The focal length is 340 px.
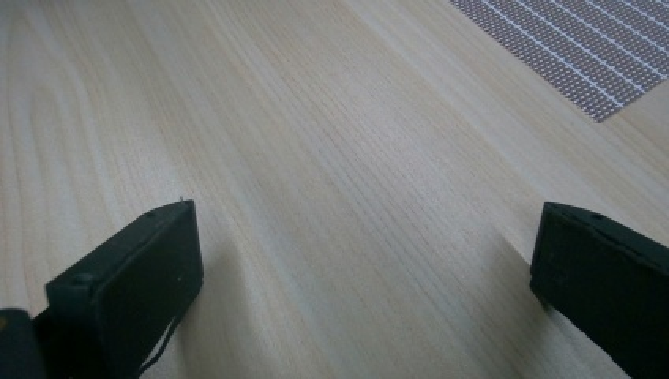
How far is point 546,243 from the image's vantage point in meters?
0.088

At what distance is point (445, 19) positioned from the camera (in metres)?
0.180

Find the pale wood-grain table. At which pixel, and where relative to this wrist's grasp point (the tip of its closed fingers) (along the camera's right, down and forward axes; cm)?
(316, 158), offset (-1.6, -2.1, 3.0)

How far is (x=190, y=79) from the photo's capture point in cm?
16.4

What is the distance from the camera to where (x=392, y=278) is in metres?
0.120

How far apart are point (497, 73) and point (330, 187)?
0.326 ft

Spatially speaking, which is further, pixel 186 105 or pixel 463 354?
pixel 186 105

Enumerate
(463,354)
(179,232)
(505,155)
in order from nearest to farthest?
(179,232) < (463,354) < (505,155)

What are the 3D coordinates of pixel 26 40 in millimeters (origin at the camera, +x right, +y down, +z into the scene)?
(-160, -78, 178)

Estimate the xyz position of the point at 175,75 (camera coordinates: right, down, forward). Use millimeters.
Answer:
(-76, -56, 165)

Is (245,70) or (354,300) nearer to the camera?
(354,300)

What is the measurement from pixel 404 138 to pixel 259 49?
0.087 m

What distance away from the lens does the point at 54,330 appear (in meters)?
0.057

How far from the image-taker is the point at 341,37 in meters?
0.175

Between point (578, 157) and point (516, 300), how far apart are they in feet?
0.226

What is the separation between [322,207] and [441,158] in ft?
0.174

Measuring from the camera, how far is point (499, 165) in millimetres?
140

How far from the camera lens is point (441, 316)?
11.4 cm
